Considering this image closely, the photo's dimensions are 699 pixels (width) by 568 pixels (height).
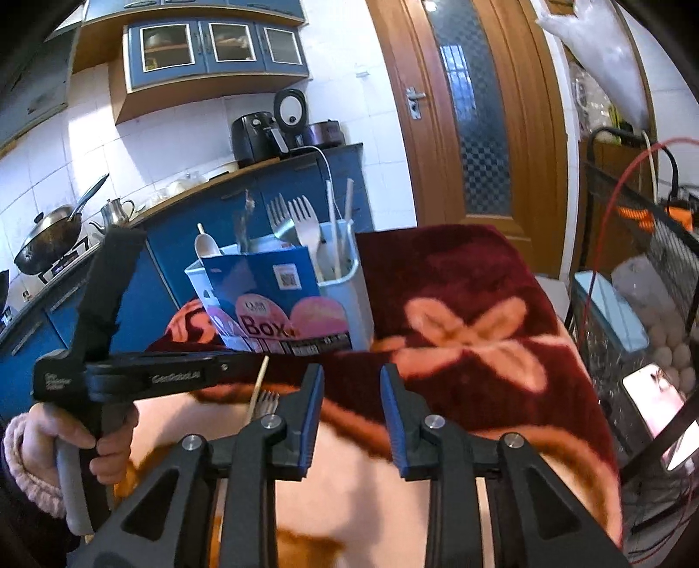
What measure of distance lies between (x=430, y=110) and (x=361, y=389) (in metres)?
1.38

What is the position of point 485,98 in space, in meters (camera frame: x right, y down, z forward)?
(0.641, -0.969, 0.871)

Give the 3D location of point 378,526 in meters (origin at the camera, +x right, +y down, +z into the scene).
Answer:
(0.017, 0.134, 0.120)

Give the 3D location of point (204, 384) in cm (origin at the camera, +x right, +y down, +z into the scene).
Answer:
(-8.8, 4.9, 13.9)

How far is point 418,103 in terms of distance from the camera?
1.04m

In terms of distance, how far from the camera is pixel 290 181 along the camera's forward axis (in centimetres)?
101.7

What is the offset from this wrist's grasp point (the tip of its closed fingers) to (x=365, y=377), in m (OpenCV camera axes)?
(0.012, 0.028, 0.097)

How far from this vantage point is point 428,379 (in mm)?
208

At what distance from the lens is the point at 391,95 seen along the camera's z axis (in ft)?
3.60

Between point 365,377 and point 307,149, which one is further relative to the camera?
point 307,149

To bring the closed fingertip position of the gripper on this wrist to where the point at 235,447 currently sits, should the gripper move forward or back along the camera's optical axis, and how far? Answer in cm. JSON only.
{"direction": "back", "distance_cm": 6.5}

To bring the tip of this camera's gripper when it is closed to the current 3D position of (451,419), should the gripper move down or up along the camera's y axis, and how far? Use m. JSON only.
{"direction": "down", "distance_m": 0.047}

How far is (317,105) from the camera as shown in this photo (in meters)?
1.31

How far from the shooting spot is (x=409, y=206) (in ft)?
4.81

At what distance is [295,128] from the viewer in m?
1.30

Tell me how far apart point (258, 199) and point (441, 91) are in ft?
3.32

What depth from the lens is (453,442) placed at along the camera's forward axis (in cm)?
6.7

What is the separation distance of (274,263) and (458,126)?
130.9cm

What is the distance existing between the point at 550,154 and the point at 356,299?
1328 mm

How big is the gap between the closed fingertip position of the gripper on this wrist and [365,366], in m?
0.11

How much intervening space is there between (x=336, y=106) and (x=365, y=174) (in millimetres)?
470

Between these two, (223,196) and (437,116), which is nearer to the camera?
(223,196)

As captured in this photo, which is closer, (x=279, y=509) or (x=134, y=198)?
(x=279, y=509)

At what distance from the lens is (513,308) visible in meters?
0.25

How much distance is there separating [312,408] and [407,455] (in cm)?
3.8

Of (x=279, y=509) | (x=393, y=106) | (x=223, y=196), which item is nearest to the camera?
(x=279, y=509)

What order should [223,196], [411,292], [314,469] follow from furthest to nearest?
[223,196]
[411,292]
[314,469]
